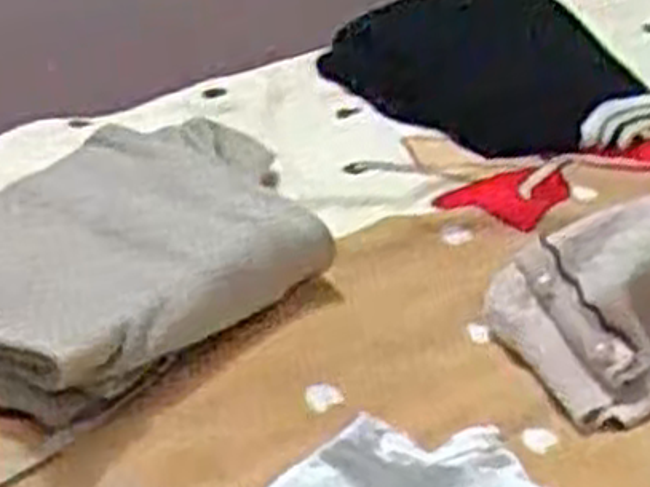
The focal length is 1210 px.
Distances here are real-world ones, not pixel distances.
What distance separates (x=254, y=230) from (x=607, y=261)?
0.863 feet

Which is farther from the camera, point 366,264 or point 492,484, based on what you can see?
point 366,264

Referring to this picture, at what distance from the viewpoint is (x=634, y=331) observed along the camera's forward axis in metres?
0.85

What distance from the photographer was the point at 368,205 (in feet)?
3.46

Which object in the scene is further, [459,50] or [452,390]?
[459,50]

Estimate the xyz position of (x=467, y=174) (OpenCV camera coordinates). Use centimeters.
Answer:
(13.0, -6.3, 111.7)

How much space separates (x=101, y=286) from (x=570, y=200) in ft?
1.39

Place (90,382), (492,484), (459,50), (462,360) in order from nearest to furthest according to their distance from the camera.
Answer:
(492,484) → (90,382) → (462,360) → (459,50)

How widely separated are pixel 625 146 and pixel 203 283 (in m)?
0.51

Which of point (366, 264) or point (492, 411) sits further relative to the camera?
point (366, 264)

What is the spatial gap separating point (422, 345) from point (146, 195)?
248 mm

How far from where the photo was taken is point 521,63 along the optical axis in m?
1.49

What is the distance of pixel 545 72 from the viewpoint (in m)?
1.52

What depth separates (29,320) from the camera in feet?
2.83

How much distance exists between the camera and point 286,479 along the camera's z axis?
0.74m

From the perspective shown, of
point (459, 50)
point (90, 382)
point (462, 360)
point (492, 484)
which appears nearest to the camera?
point (492, 484)

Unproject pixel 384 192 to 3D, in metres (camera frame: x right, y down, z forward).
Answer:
(0.052, -0.045, 1.078)

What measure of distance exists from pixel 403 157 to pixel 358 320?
31.0 centimetres

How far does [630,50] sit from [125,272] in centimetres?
81.7

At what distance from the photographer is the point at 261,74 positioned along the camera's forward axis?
49.73 inches

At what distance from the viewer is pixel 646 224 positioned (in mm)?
888

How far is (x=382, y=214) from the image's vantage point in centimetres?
104.7

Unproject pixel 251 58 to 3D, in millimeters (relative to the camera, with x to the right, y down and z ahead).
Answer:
(-84, -211, 1402)
